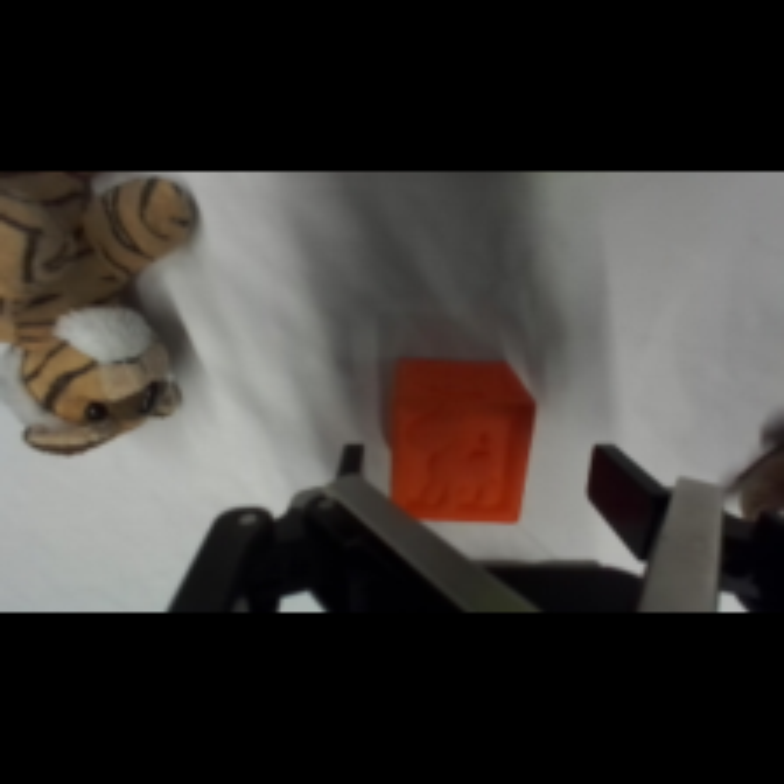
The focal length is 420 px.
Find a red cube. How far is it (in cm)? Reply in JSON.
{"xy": [460, 439], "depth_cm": 16.8}
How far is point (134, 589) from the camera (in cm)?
26.6
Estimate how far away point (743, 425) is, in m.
0.211
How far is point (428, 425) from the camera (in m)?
0.166
